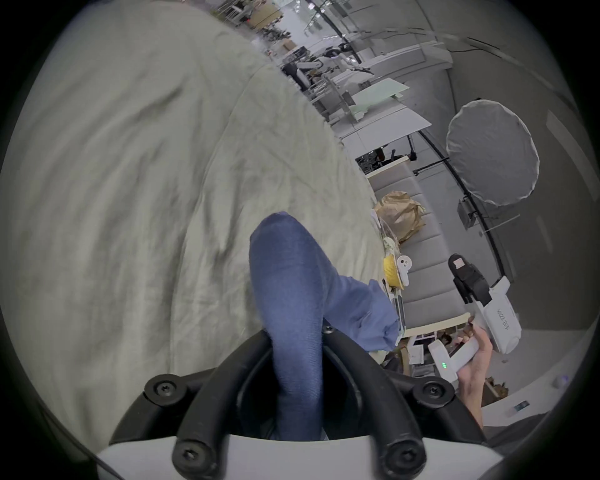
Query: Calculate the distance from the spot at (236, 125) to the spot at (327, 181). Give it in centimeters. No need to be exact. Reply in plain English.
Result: Straight-line distance, the spot at (236, 125) to the spot at (327, 181): 28 cm.
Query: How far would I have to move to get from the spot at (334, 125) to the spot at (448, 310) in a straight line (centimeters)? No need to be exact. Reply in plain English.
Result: From the spot at (334, 125) to the spot at (448, 310) it is 438 cm.
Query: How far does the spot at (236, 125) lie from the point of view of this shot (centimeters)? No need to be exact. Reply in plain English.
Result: The distance between the lens and the spot at (236, 125) is 20 cm.
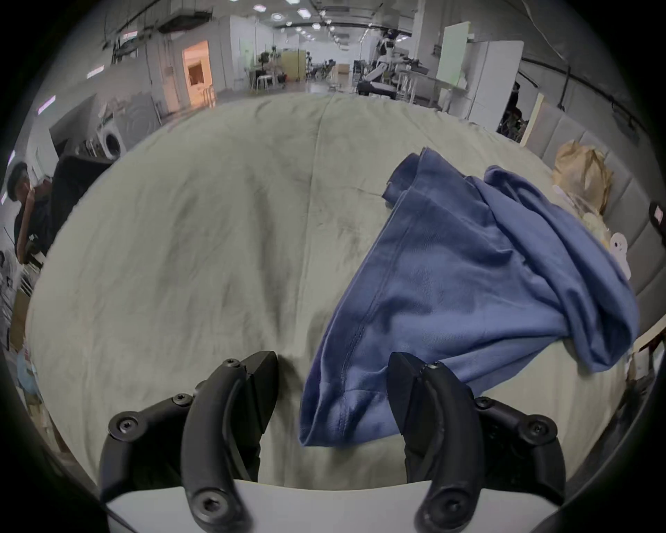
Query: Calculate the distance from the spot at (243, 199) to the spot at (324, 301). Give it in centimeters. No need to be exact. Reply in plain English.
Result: Straight-line distance, the spot at (243, 199) to the spot at (324, 301): 13 cm.
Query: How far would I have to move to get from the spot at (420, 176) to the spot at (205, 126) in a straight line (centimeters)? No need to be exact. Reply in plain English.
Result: From the spot at (420, 176) to the spot at (205, 126) it is 53 cm.
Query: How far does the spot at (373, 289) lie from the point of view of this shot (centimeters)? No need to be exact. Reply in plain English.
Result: The distance between the lens and the spot at (373, 289) is 14 cm.
